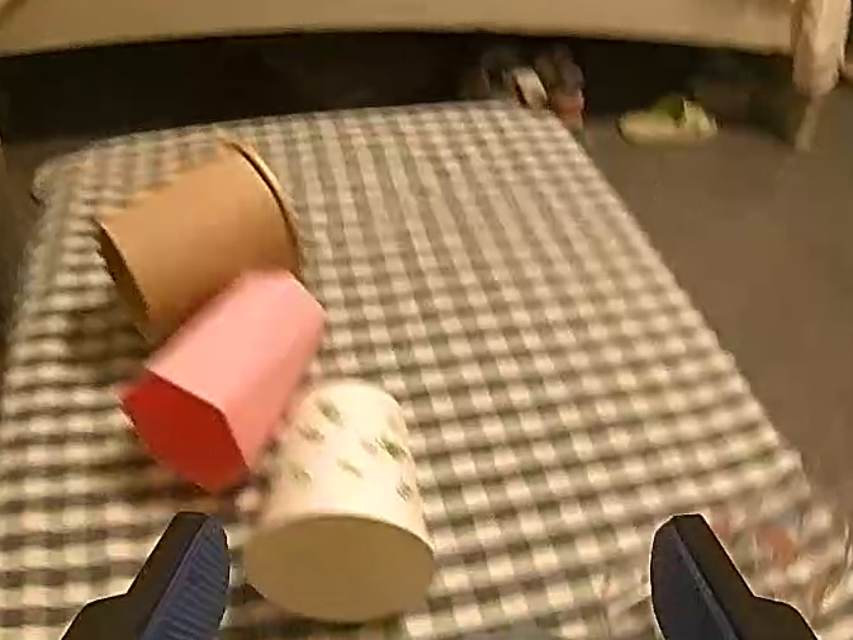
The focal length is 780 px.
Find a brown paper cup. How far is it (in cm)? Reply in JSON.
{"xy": [202, 236], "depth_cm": 36.7}
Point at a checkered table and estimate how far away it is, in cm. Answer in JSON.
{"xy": [506, 271], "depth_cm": 46.4}
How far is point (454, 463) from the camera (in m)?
0.360
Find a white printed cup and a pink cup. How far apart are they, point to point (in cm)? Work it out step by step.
White printed cup: at (344, 506), depth ≈ 26.0 cm
Pink cup: at (230, 375), depth ≈ 31.5 cm
Offset in the image plane ≈ 6.7 cm
Depth offset = 31.5 - 26.0 = 5.5 cm
Total distance = √(offset in the image plane² + depth offset²) = √(6.7² + 5.5²) = 8.7 cm
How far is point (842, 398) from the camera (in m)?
1.105
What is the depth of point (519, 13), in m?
1.401
